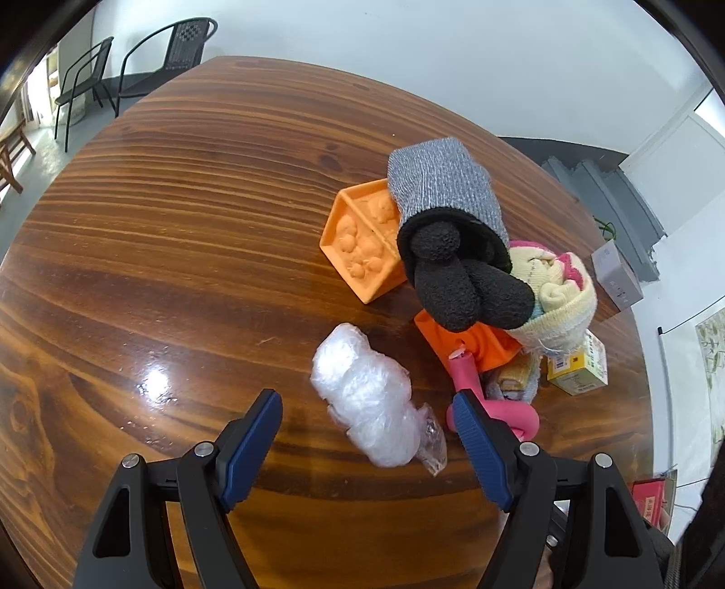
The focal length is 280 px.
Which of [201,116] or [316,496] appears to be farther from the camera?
[201,116]

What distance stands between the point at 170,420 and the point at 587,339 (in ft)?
1.02

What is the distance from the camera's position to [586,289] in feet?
0.36

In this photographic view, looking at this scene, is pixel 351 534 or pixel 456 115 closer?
pixel 351 534

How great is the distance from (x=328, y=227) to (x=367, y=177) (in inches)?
4.13

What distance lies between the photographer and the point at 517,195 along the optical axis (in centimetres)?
34.7

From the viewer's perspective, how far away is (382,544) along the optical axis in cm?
12.1

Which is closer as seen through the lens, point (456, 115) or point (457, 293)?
point (457, 293)

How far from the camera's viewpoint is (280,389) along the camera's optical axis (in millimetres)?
143

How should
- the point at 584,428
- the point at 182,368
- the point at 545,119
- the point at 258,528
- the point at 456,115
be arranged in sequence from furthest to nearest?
the point at 545,119
the point at 456,115
the point at 584,428
the point at 182,368
the point at 258,528

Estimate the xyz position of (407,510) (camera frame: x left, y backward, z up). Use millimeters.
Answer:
(-24, -135, -113)

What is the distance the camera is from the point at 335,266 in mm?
183

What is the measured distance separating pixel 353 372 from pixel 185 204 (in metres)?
0.18

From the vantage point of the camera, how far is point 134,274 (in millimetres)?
134

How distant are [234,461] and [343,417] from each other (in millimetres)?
65

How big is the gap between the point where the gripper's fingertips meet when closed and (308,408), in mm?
37

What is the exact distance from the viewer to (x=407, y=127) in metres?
0.32

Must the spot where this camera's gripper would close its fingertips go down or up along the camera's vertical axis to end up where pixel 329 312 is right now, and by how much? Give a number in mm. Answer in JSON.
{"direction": "up", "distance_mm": 38}

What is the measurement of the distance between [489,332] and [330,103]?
0.35 metres

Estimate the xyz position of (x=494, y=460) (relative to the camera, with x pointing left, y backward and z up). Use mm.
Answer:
(-39, -72, -44)

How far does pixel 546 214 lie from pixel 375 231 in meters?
0.39

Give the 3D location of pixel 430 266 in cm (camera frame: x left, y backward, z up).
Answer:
(-2.4, -10.2, 2.0)

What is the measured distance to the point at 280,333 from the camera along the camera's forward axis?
0.15m

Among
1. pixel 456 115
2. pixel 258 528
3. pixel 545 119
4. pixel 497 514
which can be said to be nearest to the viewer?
pixel 258 528

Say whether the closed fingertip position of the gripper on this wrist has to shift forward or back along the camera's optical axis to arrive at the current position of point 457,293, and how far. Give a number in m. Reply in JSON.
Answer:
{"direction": "back", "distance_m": 0.039}

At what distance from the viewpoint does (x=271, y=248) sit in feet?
0.57

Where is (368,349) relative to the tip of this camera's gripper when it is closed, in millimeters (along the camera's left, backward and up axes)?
(-1, -1, 20)
